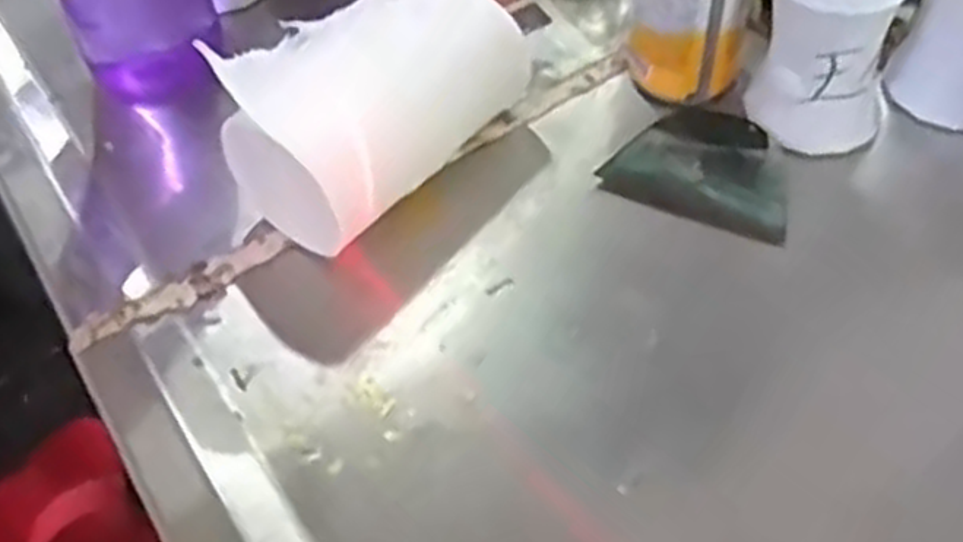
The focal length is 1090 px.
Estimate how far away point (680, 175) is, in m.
0.487
